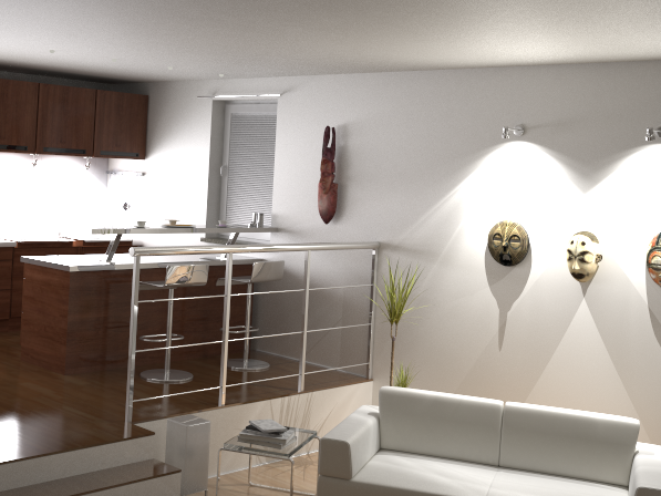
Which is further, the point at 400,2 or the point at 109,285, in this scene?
the point at 109,285

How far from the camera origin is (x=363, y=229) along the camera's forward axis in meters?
7.58

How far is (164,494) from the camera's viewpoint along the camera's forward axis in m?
5.45

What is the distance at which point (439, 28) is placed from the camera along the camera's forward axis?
5092 millimetres

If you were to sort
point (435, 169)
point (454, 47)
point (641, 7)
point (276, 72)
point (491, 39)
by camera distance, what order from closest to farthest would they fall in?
point (641, 7), point (491, 39), point (454, 47), point (435, 169), point (276, 72)

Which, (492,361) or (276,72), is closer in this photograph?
(492,361)

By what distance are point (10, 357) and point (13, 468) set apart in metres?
2.62

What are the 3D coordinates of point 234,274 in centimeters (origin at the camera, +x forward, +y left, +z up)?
(811, 81, -21)

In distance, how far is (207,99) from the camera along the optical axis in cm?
877

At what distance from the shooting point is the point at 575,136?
638 cm

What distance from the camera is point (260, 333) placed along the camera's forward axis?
8.36m

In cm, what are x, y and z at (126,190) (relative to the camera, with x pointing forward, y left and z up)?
(952, 203, 57)

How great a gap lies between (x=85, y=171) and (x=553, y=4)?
6.35 m

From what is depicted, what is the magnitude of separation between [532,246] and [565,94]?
1.03 metres

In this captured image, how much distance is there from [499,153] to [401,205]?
920 mm

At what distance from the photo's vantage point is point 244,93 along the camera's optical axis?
8.44 metres

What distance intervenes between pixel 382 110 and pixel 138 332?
2530 mm

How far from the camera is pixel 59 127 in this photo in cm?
862

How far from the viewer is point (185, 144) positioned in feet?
29.5

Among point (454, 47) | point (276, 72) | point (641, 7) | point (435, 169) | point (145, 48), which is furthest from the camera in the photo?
point (276, 72)

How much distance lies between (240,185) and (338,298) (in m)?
1.59

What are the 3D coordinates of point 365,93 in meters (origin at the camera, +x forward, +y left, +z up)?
(7.53, -0.28, 1.21)

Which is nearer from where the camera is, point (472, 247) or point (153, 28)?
point (153, 28)
